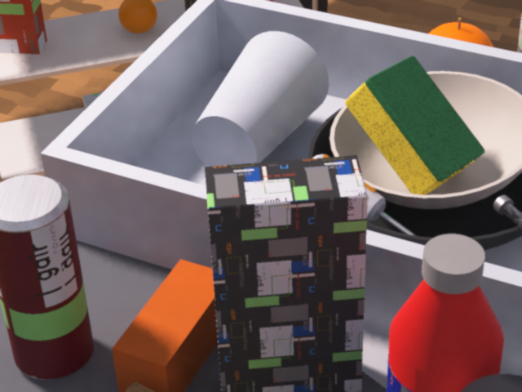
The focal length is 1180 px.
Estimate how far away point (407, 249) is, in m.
0.745
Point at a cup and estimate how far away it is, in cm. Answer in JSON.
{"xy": [261, 100], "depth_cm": 89.3}
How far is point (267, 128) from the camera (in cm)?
89.0
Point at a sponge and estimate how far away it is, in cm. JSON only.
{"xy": [414, 126], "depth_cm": 83.6}
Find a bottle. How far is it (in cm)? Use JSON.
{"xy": [445, 323], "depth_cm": 58.4}
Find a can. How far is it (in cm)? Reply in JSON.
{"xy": [42, 279], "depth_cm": 71.2}
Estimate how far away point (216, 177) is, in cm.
65.8
